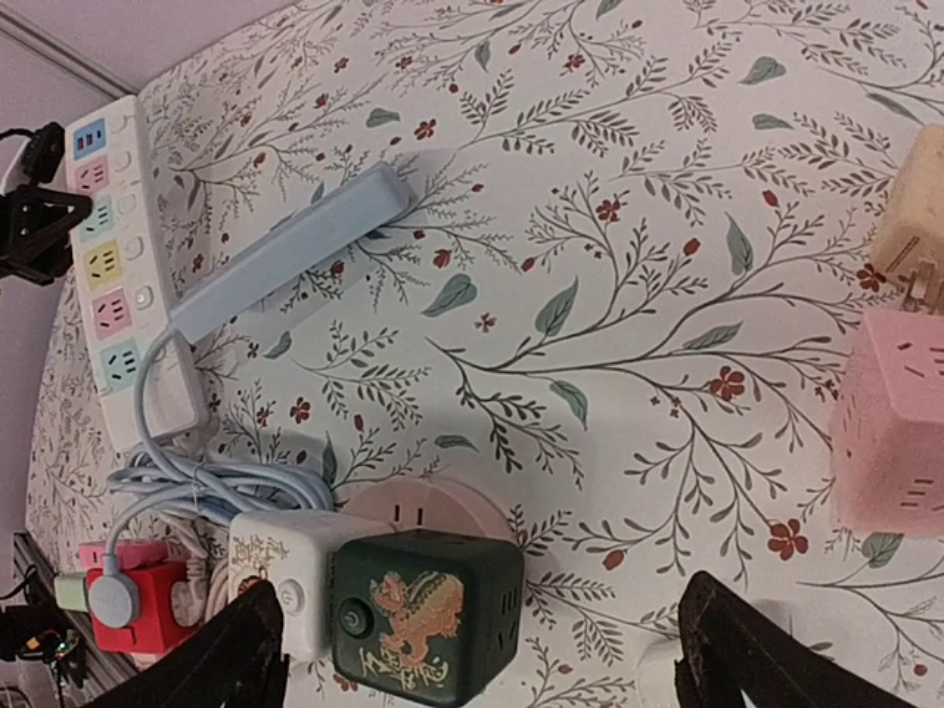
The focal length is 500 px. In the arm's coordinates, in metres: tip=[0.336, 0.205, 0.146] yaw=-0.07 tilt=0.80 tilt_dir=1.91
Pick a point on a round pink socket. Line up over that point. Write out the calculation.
Round pink socket: at (444, 505)
Spot straight below the gripper: (593, 543)
Error right in the picture ≈ -0.072 m
Error up in the picture ≈ 0.020 m
Picture right, in the arm's axes = (cos(yaw), sin(yaw)) = (cos(-0.07), sin(-0.07)) = (0.998, -0.070)
Picture up, in the arm's axes = (-sin(yaw), cos(yaw)) = (0.070, 0.998)
Move = error right * picture right + error up * picture up = -0.072 * (0.998, -0.070) + 0.020 * (0.070, 0.998) = (-0.070, 0.025) m
New position = tip + move = (0.336, 0.205) + (-0.070, 0.025) = (0.266, 0.230) m
Distance to move = sqrt((-0.070)^2 + 0.025^2) = 0.074 m
Lined up before the move (within 0.02 m)? 0.074 >= 0.02, so no
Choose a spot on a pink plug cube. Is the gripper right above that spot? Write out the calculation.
Pink plug cube: at (887, 427)
Spot straight below the gripper: (593, 543)
Error right in the picture ≈ 0.109 m
Error up in the picture ≈ 0.034 m
Picture right, in the arm's axes = (cos(yaw), sin(yaw)) = (cos(-0.07), sin(-0.07)) = (0.998, -0.070)
Picture up, in the arm's axes = (-sin(yaw), cos(yaw)) = (0.070, 0.998)
Move = error right * picture right + error up * picture up = 0.109 * (0.998, -0.070) + 0.034 * (0.070, 0.998) = (0.111, 0.026) m
New position = tip + move = (0.336, 0.205) + (0.111, 0.026) = (0.447, 0.231) m
Distance to move = sqrt(0.111^2 + 0.026^2) = 0.114 m
Lined up (within 0.02 m)? 0.114 >= 0.02, so no
